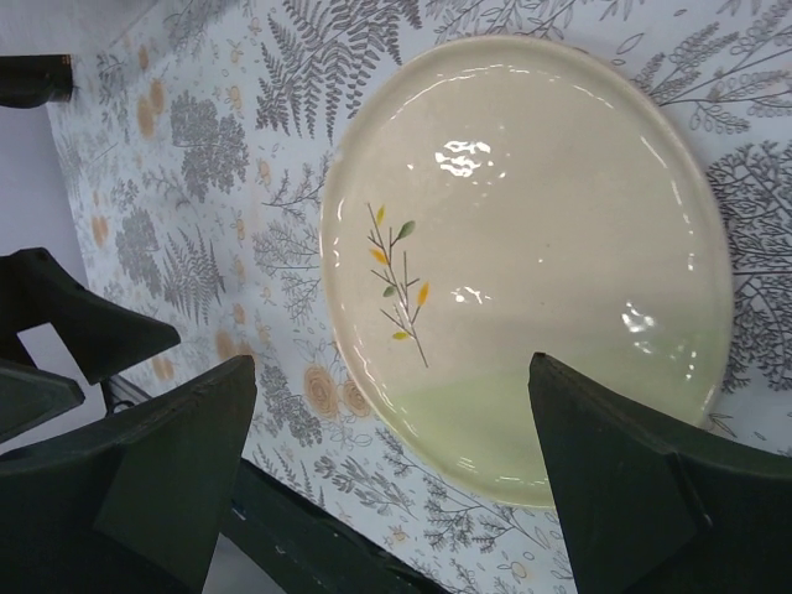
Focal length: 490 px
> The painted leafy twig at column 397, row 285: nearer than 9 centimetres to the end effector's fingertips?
No
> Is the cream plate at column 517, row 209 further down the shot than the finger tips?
No
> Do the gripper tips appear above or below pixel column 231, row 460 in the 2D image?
Above
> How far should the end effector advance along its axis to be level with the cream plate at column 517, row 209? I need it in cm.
8 centimetres
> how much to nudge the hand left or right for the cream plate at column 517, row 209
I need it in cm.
Right 5 centimetres
